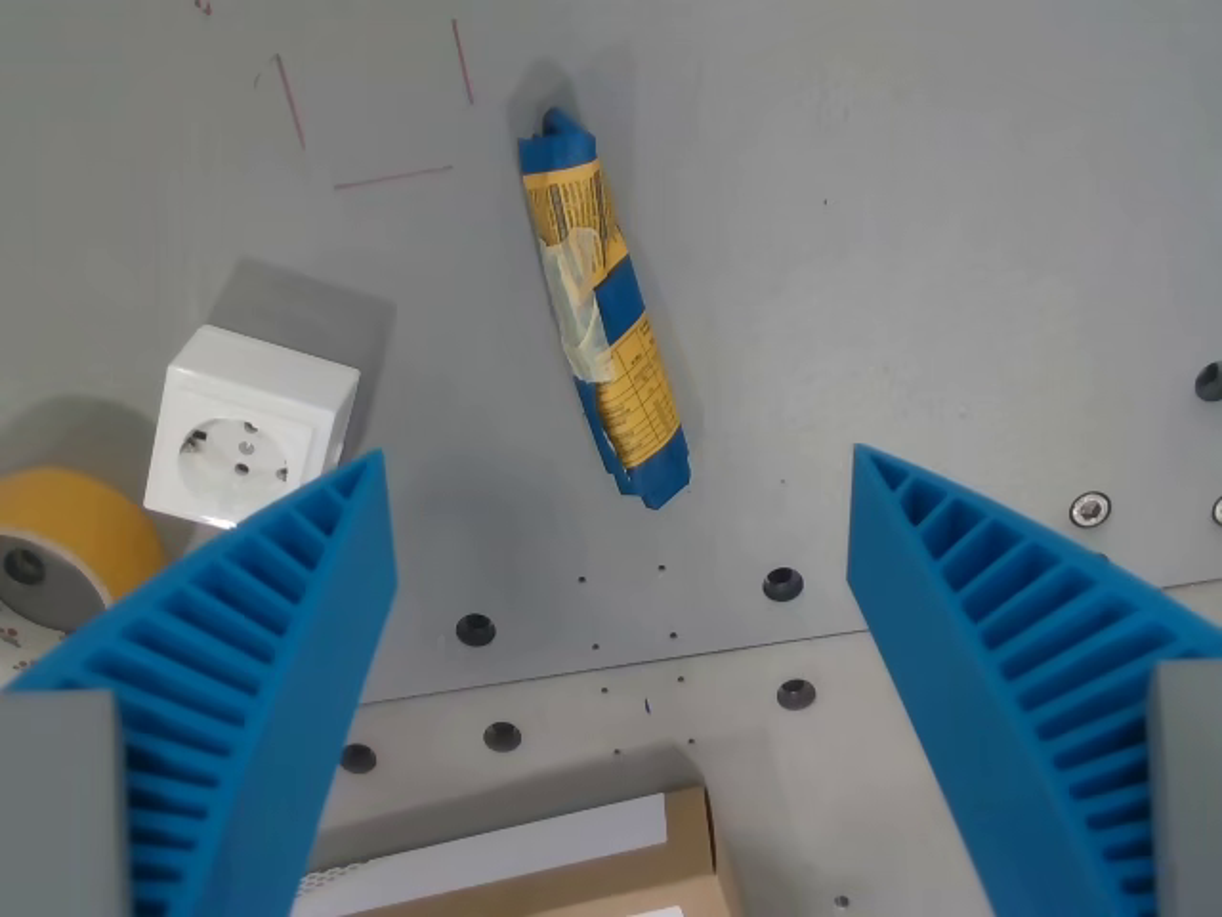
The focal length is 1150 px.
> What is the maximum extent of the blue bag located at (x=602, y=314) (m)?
0.155 m
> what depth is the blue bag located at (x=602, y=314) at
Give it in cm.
42.9 cm
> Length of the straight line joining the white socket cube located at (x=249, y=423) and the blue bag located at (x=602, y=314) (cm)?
14.5 cm
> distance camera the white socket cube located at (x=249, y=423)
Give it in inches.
17.8 in
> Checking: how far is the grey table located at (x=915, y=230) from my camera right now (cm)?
44.8 cm
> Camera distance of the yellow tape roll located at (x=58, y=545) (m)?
0.447 m
